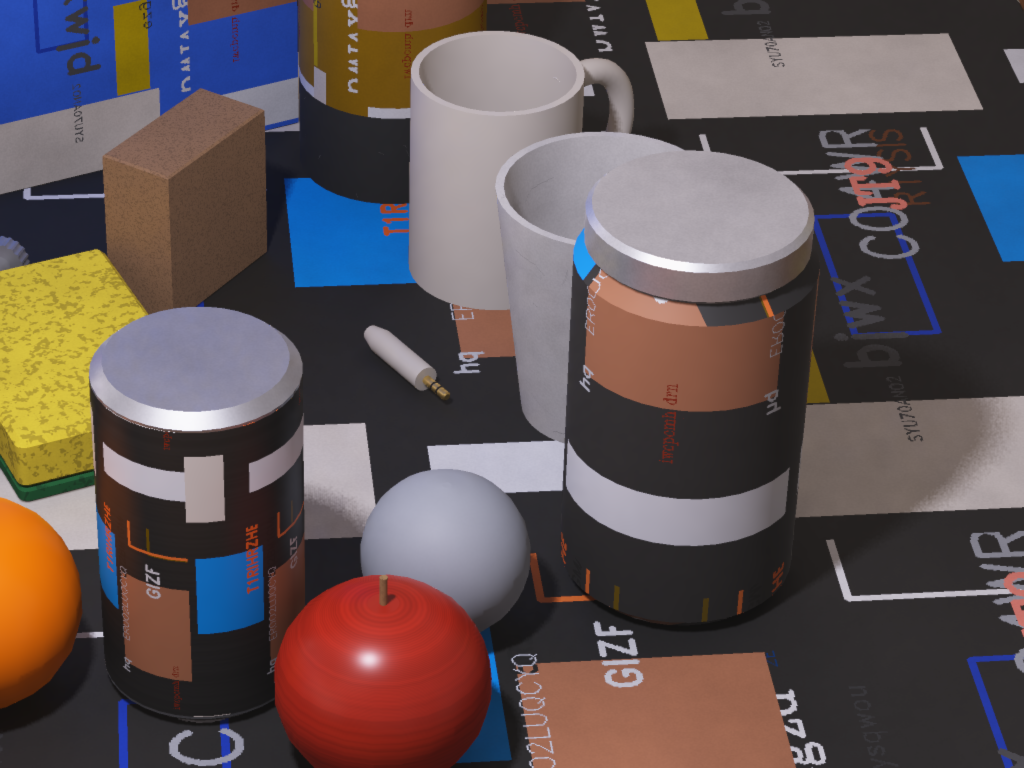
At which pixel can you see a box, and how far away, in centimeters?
(187,200), 120.8 centimeters

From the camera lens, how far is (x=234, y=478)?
983mm

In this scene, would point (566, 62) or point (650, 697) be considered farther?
point (566, 62)

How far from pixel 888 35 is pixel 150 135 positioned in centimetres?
38.1

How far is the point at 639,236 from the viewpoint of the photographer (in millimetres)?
1016

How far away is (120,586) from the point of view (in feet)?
3.33

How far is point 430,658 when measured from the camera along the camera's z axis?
981 mm

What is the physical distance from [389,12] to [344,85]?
4.0cm

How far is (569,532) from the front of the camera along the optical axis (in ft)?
3.58

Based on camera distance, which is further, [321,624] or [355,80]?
[355,80]

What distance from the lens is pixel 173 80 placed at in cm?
131.4

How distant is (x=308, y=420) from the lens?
1179mm

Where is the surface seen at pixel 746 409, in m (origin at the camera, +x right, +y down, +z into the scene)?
(0.075, 0.008, 1.033)

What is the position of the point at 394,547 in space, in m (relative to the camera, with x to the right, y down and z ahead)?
(-0.038, 0.053, 1.046)

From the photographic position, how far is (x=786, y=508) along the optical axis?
3.529 ft

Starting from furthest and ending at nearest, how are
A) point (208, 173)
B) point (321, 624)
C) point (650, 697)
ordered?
point (208, 173)
point (650, 697)
point (321, 624)

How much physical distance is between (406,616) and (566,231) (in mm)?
240

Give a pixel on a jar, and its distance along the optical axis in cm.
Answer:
(687, 386), 102.4 cm

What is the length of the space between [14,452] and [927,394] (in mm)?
340
